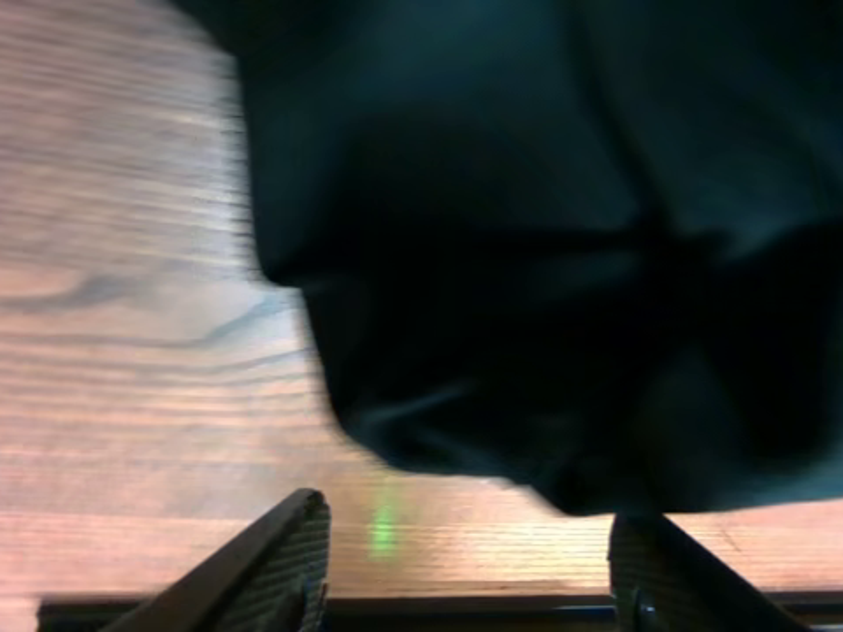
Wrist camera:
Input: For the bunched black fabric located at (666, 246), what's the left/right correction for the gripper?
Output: 0.045 m right
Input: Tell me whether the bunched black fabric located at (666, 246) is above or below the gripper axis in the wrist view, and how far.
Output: 0.029 m up
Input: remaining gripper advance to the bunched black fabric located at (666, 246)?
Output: 0.054 m
